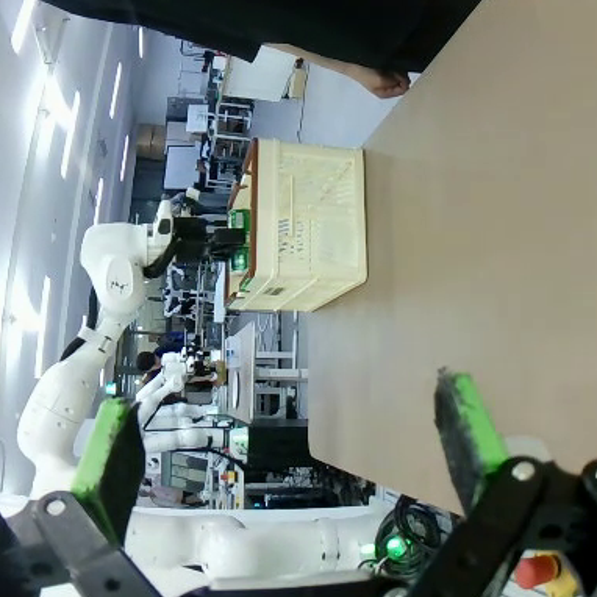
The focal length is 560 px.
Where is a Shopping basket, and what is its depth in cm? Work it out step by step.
Pixel: (303, 224)
Opposite edges: (255, 224), (366, 236)
Size in pixels = sqrt((366 - 255)^2 + (236 - 224)^2) = 112 px
True size ≈ 19.5 cm
Distance = focal length * true size / size in pixels = 560 * 19.5 / 112 = 97.5 cm
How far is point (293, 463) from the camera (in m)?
2.955
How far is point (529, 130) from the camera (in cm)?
53.7
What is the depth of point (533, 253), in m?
0.519
